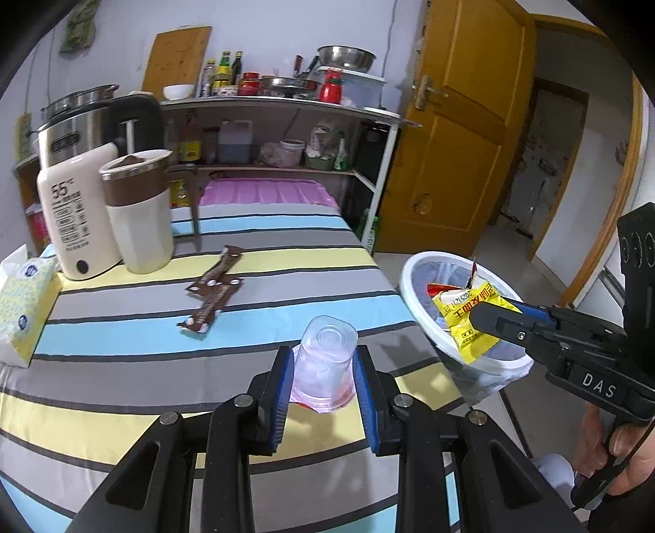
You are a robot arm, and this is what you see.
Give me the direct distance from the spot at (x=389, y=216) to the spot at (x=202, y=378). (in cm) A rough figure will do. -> 122 cm.
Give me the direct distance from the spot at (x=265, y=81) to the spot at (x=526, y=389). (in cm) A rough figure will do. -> 161 cm.
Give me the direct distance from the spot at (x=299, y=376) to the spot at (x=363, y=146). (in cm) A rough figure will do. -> 129 cm.
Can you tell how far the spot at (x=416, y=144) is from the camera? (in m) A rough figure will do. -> 0.99 m.
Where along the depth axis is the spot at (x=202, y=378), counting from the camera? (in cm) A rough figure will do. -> 18 cm.
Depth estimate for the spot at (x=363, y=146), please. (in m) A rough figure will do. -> 1.14 m.
